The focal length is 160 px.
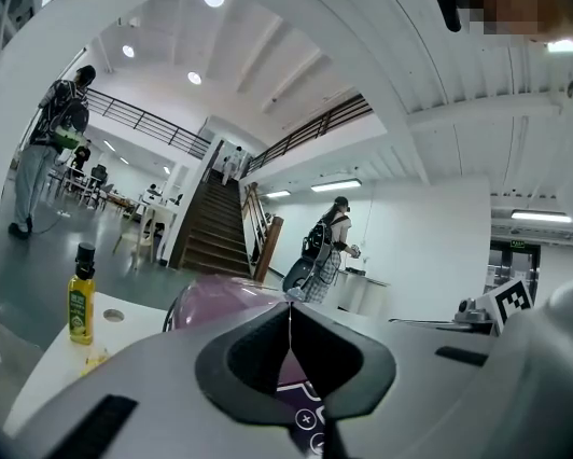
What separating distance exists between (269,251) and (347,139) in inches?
85.59

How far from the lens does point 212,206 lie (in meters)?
3.869

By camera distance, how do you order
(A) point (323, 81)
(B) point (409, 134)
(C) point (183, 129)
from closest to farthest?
(B) point (409, 134)
(A) point (323, 81)
(C) point (183, 129)

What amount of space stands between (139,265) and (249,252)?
2189 mm

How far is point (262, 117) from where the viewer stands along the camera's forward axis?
653.0 cm

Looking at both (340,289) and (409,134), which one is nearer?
(409,134)

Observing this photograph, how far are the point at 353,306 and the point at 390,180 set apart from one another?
2402mm

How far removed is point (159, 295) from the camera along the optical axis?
132.3 centimetres

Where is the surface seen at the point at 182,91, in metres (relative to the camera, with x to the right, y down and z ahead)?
(-4.205, -5.531, 4.623)

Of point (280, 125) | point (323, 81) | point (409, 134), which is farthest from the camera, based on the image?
point (280, 125)

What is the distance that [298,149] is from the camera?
3.144m

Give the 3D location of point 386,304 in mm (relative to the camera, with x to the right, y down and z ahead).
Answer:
(1539, 1175, 2181)

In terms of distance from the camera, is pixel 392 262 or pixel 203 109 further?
pixel 203 109

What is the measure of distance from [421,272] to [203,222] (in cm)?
397.4

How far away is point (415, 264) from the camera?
2.032 meters

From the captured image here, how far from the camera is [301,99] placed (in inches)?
208.51

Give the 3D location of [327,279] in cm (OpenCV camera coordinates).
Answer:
(46.7, 56.9, 177.3)

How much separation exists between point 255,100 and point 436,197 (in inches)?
300.70

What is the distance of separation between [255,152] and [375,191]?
6269 millimetres

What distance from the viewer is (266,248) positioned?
2788 millimetres

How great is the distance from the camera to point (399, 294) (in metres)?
2.079

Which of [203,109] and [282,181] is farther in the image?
[203,109]

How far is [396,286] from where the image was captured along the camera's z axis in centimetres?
215.1
